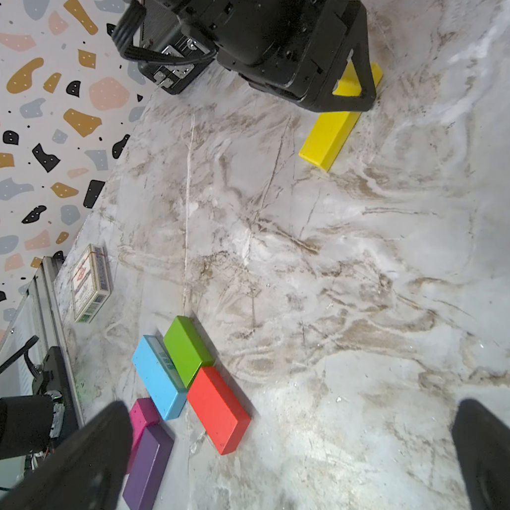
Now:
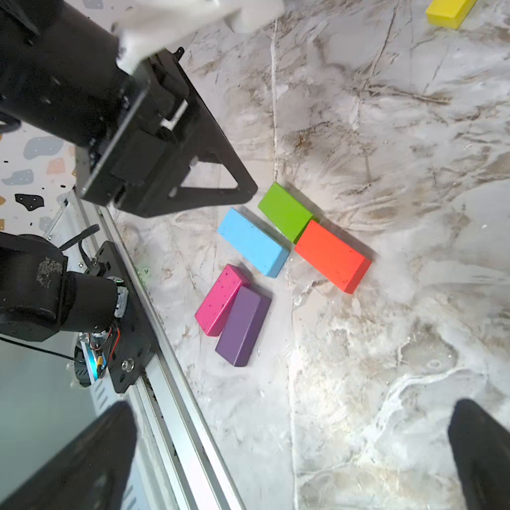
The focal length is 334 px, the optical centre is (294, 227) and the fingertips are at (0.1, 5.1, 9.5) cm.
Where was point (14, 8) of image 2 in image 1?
out of view
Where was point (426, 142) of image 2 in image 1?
[299, 293]
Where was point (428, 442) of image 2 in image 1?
out of view
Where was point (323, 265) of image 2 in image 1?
[207, 422]
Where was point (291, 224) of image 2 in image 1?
[186, 367]
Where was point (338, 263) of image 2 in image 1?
[218, 422]
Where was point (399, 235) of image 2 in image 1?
[273, 393]
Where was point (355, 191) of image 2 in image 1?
[242, 335]
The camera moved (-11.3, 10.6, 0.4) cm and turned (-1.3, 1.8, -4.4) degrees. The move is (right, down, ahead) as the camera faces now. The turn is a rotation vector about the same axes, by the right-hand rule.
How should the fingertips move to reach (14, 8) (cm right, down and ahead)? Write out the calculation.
Match in image 1: out of view, so can't triangulate
Depth by eye: about 12.1 cm
Right of the camera: about -10.2 cm
Down from the camera: about -7.4 cm
From the fingertips = (right, down, depth) - fingertips = (-10.2, -7.4, 12.1) - (0.1, 5.1, 9.5) = (-10.3, -12.5, 2.6) cm
Between the fingers? no
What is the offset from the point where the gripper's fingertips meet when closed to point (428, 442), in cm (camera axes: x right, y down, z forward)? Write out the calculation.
Match in image 1: out of view, so can't triangulate
Depth by eye: about 20.6 cm
Right of the camera: about 8.3 cm
Down from the camera: about 12.4 cm
From the fingertips = (right, down, depth) - fingertips = (8.3, 12.4, 20.6) - (0.1, 5.1, 9.5) = (8.2, 7.3, 11.1) cm
Between the fingers? no
